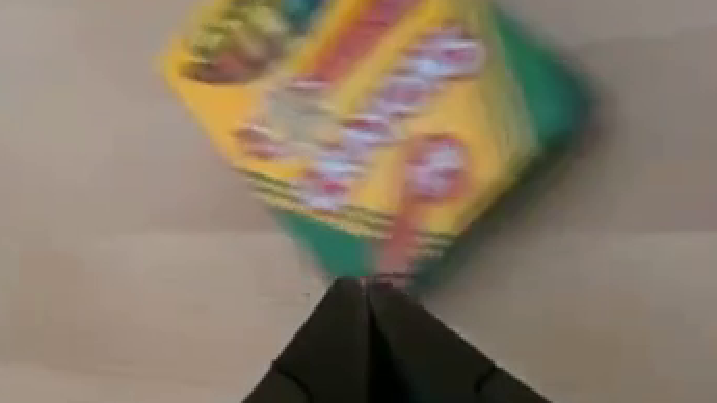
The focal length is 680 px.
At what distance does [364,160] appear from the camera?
6.29 inches

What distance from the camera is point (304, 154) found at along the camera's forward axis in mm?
167

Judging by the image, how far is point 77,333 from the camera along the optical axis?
22.4 centimetres

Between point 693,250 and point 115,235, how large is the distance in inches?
6.72

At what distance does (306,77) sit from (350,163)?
26 millimetres

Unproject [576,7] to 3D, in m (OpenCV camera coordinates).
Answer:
(0.055, -0.049, 0.174)

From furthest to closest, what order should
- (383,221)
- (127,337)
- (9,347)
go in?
(9,347), (127,337), (383,221)

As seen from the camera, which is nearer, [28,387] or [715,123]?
[715,123]

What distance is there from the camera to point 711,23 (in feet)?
0.531

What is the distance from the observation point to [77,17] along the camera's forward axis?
0.802 feet

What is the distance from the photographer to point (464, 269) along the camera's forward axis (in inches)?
6.94

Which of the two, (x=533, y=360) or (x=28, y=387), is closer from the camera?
(x=533, y=360)

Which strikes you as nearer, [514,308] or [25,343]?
[514,308]

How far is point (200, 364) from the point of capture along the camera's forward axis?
8.00 inches

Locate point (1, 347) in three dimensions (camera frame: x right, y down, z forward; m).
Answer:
(-0.131, 0.054, 0.237)

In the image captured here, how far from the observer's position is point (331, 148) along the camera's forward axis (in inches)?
6.45

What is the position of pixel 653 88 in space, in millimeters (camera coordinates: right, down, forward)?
(69, -27, 165)

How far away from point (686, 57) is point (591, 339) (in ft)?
0.229

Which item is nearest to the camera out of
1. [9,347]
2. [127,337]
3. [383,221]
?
[383,221]

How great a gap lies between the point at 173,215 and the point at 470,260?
97 mm

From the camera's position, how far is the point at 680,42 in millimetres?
164

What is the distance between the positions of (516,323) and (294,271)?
6.4cm
